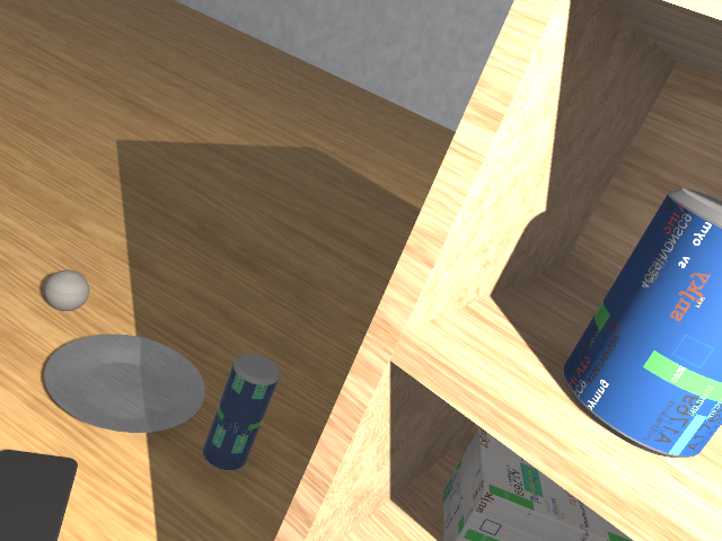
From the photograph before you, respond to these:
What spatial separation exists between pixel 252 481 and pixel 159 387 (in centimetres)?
18.0

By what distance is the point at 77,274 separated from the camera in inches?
34.33

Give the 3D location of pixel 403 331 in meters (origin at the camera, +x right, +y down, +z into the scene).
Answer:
(0.021, 0.030, 0.312)

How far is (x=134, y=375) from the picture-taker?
2.667ft

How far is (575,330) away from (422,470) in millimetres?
193

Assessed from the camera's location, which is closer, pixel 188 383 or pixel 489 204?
pixel 489 204

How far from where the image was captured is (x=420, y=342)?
0.308m

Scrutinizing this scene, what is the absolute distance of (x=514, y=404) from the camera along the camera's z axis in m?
0.289

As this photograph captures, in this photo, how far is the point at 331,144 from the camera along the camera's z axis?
90.80 inches

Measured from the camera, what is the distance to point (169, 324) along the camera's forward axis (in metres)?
0.949

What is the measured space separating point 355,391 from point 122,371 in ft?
1.870

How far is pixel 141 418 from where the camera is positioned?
0.750 m

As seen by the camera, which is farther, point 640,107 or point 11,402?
point 11,402

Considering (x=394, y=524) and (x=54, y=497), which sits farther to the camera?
(x=54, y=497)

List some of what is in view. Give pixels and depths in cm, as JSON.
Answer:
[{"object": "plate", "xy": [124, 383], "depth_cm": 79.3}, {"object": "can", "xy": [240, 411], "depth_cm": 69.4}, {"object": "ball", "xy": [67, 290], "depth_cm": 85.2}]

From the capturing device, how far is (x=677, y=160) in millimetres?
468

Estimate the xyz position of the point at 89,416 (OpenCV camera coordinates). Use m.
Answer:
(-0.302, 0.163, 0.710)

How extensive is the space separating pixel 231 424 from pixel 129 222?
2.042ft
